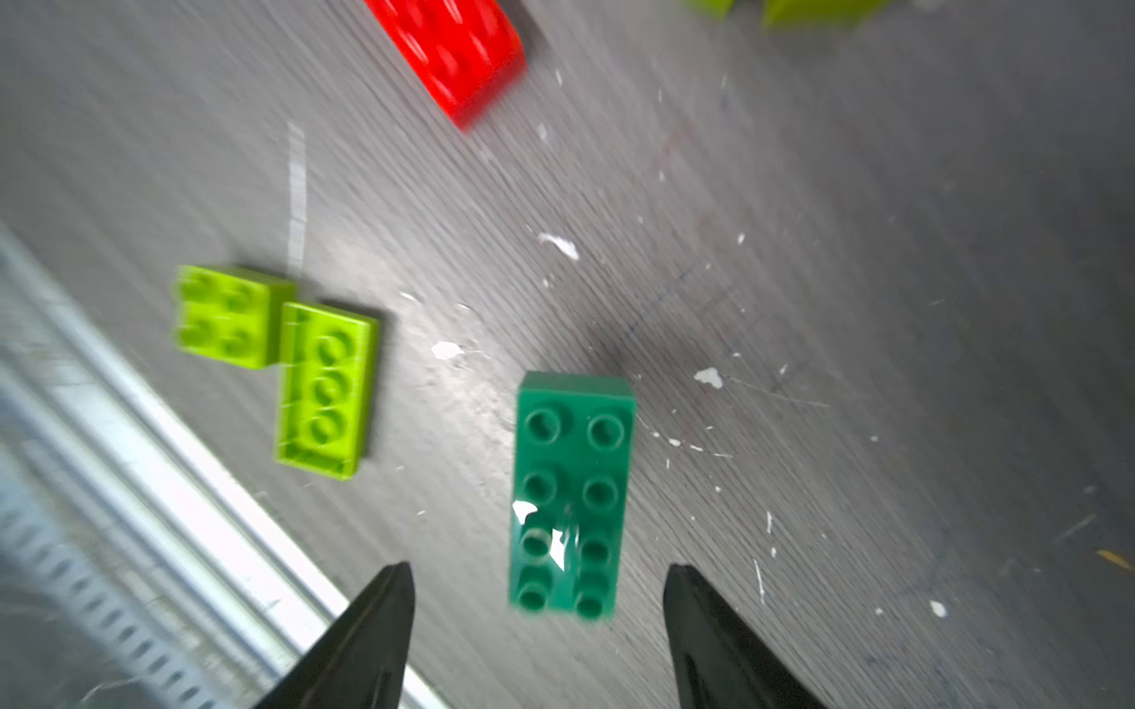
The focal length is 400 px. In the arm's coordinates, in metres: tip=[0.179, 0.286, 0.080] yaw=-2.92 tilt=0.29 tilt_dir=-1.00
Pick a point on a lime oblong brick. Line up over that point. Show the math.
Lime oblong brick: pixel (328, 338)
Spot straight below the gripper: (554, 546)
Gap right in the picture: about -0.092 m
Gap up in the picture: about 0.044 m
Picture right, in the arm's axes = (cos(yaw), sin(yaw)) = (cos(-2.92), sin(-2.92)) = (-0.976, -0.220)
Picture up, in the arm's axes = (-sin(yaw), cos(yaw)) = (0.220, -0.976)
Move = gap right * picture right + gap up * picture up = -0.092 * (-0.976, -0.220) + 0.044 * (0.220, -0.976) = (0.099, -0.023) m
New position = tip + move = (0.179, 0.286) + (0.099, -0.023) = (0.278, 0.263) m
Length of the move = sqrt(0.099^2 + (-0.023)^2) = 0.102 m
Lined up to begin with (within 0.02 m)? 0.102 >= 0.02, so no
